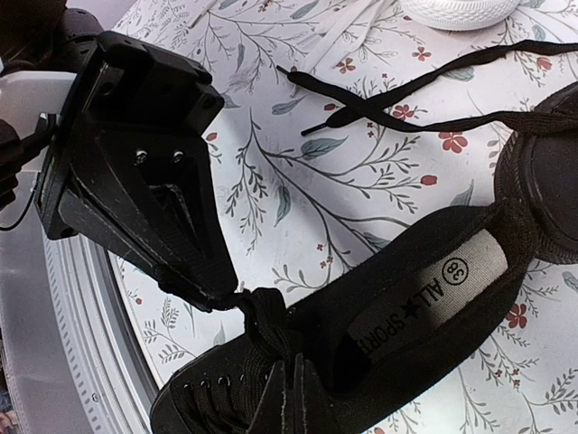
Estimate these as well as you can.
### how far forward must the claw go to be level with the dark shoe at [536, 166]
Give it in mm.
Around 36 millimeters.

### In the end effector frame, what up/down move lines me up with the dark shoe at [536, 166], in mm?
63 millimeters up.

### Looking at the image, how far left or right of the fingertips is the dark shoe at [536, 166], in mm?
102 millimeters right.

